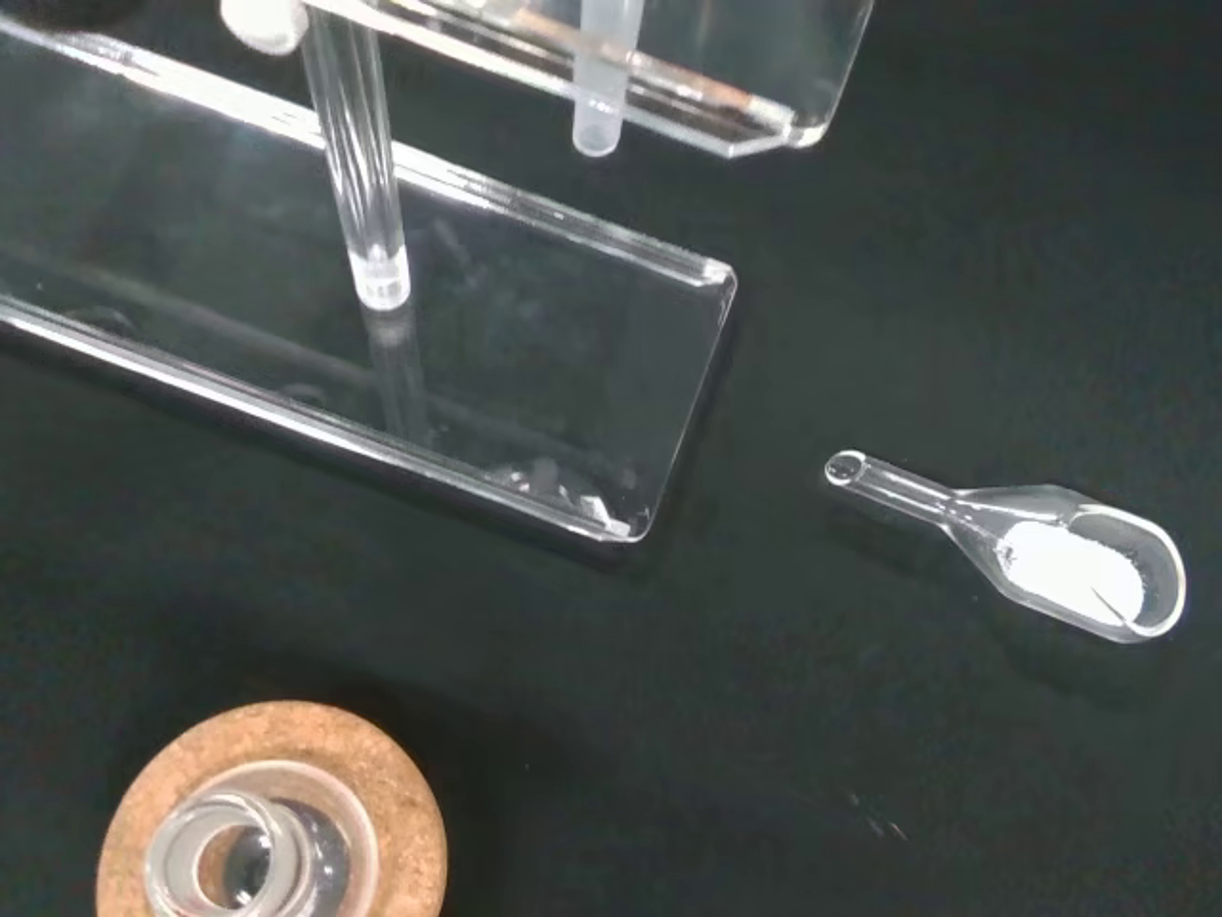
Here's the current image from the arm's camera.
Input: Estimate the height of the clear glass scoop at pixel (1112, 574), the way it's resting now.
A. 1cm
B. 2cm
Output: B
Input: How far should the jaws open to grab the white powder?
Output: 2cm
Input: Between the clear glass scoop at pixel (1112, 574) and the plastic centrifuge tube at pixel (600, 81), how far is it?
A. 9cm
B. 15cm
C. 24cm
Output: C
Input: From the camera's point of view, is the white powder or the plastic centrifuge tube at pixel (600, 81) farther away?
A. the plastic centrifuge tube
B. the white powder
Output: B
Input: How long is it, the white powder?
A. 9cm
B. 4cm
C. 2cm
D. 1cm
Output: B
